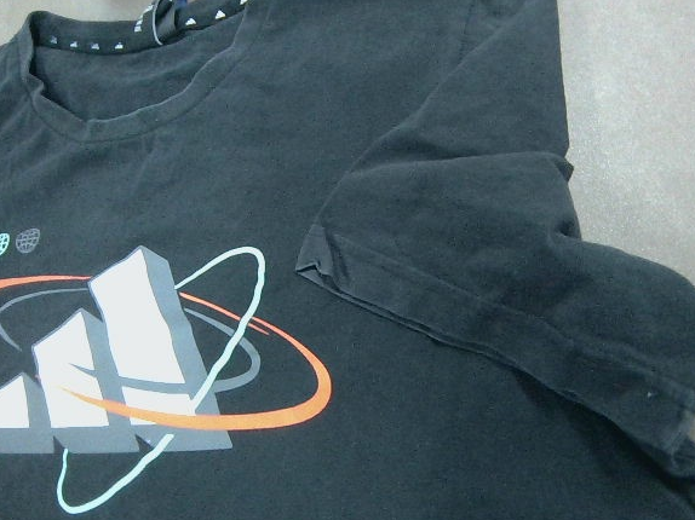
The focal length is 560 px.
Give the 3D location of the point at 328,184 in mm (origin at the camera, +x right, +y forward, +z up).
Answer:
(-10, 304, 41)

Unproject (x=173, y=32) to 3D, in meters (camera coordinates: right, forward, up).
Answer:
(-0.113, 0.369, 0.149)

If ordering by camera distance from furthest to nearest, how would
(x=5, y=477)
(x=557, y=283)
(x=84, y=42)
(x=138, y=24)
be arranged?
(x=84, y=42), (x=138, y=24), (x=5, y=477), (x=557, y=283)

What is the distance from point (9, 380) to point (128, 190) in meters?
0.13

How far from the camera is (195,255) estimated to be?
315 mm

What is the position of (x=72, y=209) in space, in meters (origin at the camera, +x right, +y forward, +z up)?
(-0.171, 0.352, 0.031)

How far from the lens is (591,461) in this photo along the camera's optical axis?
222 millimetres

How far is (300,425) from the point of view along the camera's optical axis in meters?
0.27

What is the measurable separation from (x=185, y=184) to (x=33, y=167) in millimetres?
119

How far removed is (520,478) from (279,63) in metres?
0.26

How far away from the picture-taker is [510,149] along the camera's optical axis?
26.6cm

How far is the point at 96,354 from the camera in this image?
0.32 meters

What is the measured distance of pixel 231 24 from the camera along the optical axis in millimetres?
360

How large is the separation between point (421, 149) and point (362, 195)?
3.8 centimetres

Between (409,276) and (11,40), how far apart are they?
355 mm

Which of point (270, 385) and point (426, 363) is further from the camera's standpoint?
point (270, 385)

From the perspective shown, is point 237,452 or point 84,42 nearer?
point 237,452

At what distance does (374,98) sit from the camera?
0.31 meters

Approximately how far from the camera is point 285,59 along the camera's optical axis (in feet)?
1.11

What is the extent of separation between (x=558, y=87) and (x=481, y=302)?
0.12m

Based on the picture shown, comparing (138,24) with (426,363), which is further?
(138,24)

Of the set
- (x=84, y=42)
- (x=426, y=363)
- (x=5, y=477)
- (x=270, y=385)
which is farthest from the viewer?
(x=84, y=42)

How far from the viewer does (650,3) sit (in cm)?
28.4
